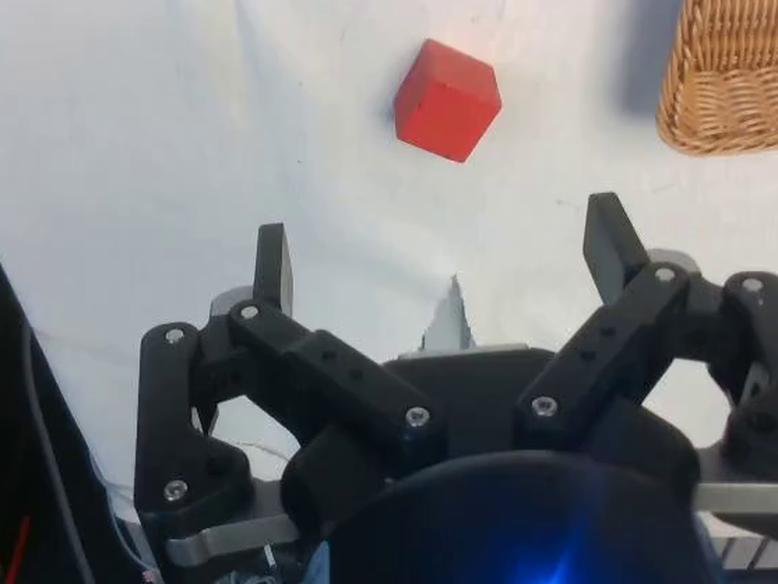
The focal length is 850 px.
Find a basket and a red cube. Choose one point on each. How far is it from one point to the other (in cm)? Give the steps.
Basket: at (725, 70), depth ≈ 55.7 cm
Red cube: at (446, 99), depth ≈ 53.2 cm
Difference across the image ≈ 18.6 cm
Depth difference = 55.7 - 53.2 = 2.5 cm
Total distance = √(difference across the image² + depth difference²) = √(18.6² + 2.5²) = 18.8 cm
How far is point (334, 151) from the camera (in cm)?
61.7
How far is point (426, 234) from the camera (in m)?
0.672
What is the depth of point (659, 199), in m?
0.644
